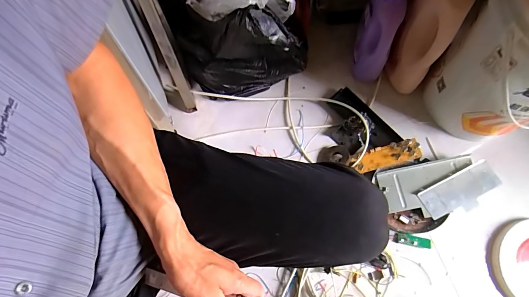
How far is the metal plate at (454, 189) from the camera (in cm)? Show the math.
Edges: (423, 210), (494, 172)
Actual size ~ 20.0 cm
Apparent size = sqrt((494 - 423)**2 + (210 - 172)**2) = 81 px
Focal length ~ 310 px
Depth = focal length * actual size / apparent size = 310 * 20.0 / 81 = 76.5 cm
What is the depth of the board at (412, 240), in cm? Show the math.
Edges: (392, 236), (431, 244)
Actual size ~ 9.7 cm
Apparent size = sqrt((431 - 392)**2 + (244 - 236)**2) = 40 px
Depth = focal length * actual size / apparent size = 310 * 9.7 / 40 = 75.2 cm
